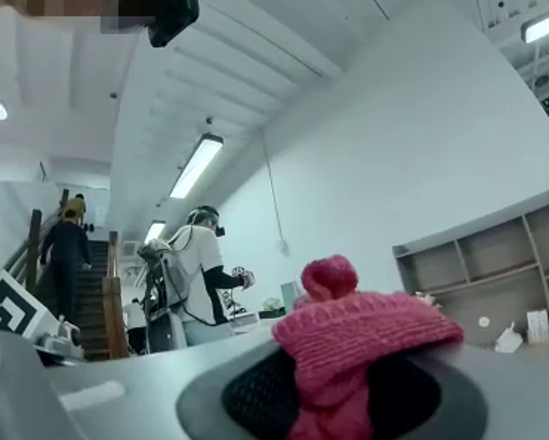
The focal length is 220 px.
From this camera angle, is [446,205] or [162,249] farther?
[162,249]

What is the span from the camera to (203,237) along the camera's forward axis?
1.363m

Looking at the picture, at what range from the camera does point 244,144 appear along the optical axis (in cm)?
256.3

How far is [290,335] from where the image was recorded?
0.077 m

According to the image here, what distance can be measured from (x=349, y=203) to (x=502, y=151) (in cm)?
93.5

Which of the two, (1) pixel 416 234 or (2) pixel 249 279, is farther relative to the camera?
(2) pixel 249 279

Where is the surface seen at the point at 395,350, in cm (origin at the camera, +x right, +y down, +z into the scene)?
(4.1, 4.8, 6.6)

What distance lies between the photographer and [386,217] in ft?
3.851

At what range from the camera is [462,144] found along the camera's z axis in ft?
2.726

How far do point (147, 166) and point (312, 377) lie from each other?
9.905 feet

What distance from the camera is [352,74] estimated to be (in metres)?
1.427

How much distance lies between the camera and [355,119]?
54.49 inches

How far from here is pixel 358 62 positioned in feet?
4.544

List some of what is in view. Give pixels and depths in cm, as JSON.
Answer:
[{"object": "shelf", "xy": [511, 270], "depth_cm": 59.3}]

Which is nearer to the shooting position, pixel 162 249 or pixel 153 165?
pixel 162 249

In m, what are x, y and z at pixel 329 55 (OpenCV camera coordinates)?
(0.382, -1.348, 1.533)

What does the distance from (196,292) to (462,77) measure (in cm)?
191.2

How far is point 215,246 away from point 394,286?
1.078m
